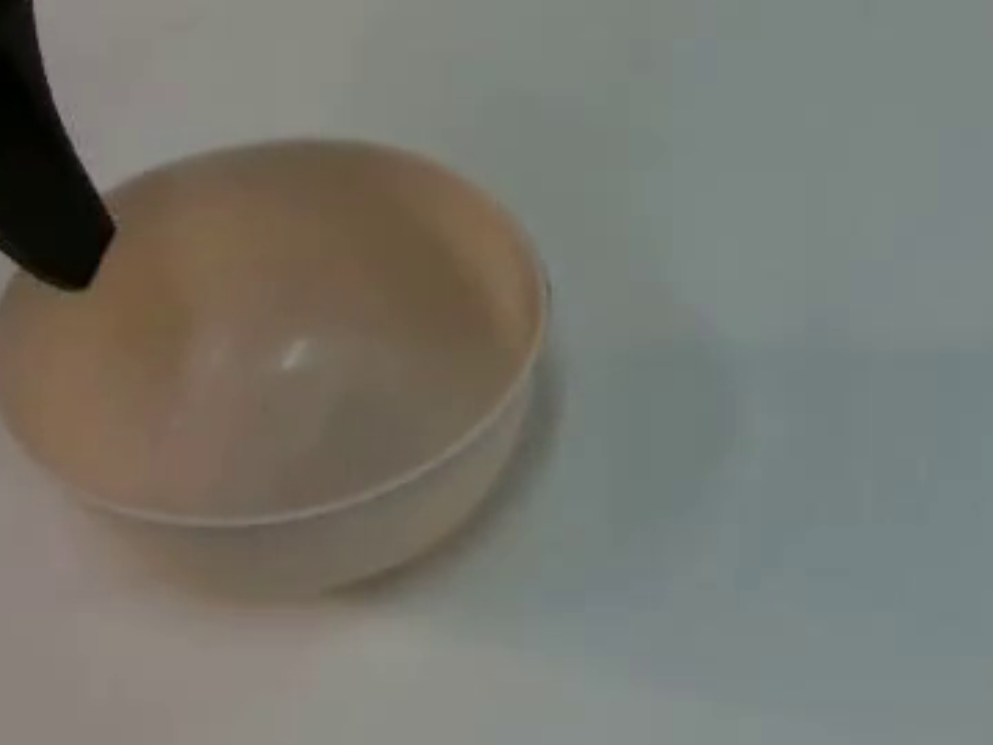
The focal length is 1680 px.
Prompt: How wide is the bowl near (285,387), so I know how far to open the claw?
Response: 13.9 centimeters

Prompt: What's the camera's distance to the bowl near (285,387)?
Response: 52.4 centimeters

